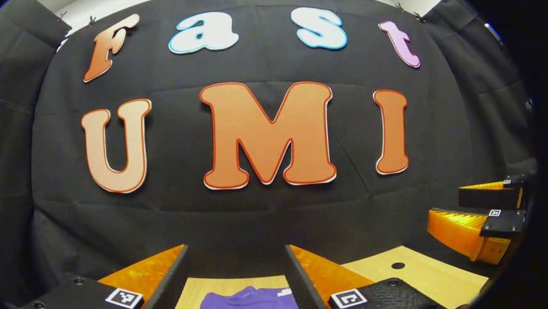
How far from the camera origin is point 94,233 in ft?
1.46

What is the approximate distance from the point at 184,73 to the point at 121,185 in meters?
0.42

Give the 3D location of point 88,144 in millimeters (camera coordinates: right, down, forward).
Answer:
(-587, -47, 448)

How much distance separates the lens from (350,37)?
544 mm

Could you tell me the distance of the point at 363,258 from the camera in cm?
64.2

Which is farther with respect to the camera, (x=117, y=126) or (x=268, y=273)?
(x=268, y=273)

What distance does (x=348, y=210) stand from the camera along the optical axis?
0.57m

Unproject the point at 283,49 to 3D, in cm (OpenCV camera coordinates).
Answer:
(4.3, -35.3, 53.4)

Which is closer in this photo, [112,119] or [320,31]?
[112,119]

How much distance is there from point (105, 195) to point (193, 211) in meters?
0.31

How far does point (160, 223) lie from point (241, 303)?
1.234 feet

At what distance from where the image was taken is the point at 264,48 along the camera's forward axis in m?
0.53

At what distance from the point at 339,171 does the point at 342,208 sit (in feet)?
0.42

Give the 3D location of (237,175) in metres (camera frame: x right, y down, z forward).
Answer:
(-0.094, 0.062, 0.512)

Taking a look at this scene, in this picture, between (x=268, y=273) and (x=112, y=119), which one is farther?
(x=268, y=273)

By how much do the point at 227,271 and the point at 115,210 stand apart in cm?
43.0

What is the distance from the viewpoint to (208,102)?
1.639ft

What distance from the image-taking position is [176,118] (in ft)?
1.61

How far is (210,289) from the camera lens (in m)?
0.52

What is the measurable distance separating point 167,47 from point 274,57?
13.26 inches

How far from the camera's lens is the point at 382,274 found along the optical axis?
1.732 feet
